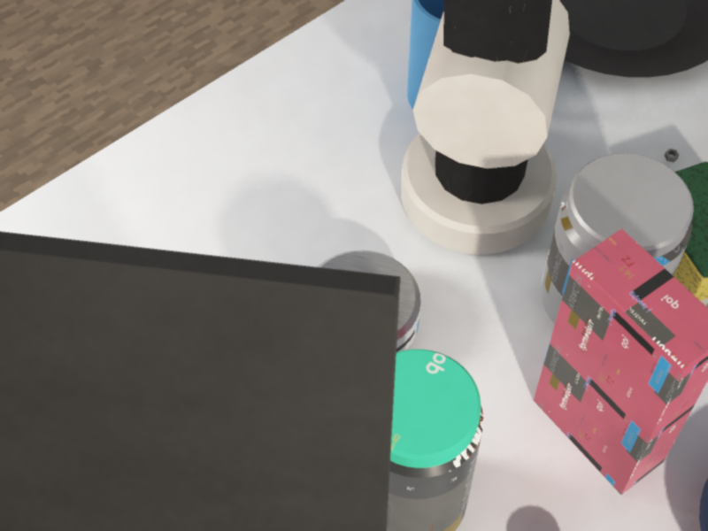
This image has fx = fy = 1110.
[request] What distance separates the jar at (x=432, y=442) from the camera in cm?
[reply] 61.2 cm.
[request] Report the depth value at the box at (x=624, y=360). (in cm)
[reply] 64.8 cm.
[request] what is distance between the jar at (x=432, y=442) and the box at (x=624, y=360)
(in cm)
[reply] 12.7 cm.
[request] As seen in the photo, which lies farther from the camera: pixel (x=703, y=217) or pixel (x=609, y=334)?
[reply] Pixel (x=703, y=217).
[request] Distance from pixel (x=607, y=464) to pixel (x=265, y=334) in cm?
[reply] 46.4 cm.
[request] between pixel (x=265, y=334) and pixel (x=506, y=434) which is further from camera
[reply] Pixel (x=506, y=434).
[request] What is the Euclidean distance between pixel (x=619, y=476) and pixel (x=609, y=334) in cm?
[reply] 13.3 cm.
